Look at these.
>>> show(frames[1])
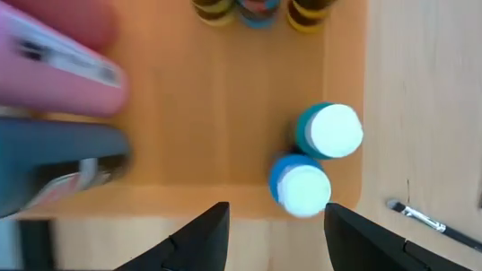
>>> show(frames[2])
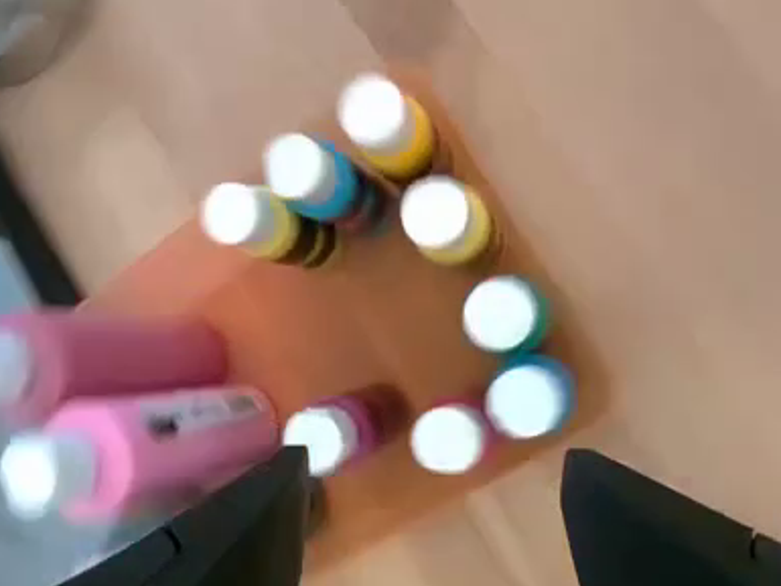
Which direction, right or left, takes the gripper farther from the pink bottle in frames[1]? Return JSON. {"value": "right"}
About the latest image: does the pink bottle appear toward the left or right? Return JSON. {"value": "left"}
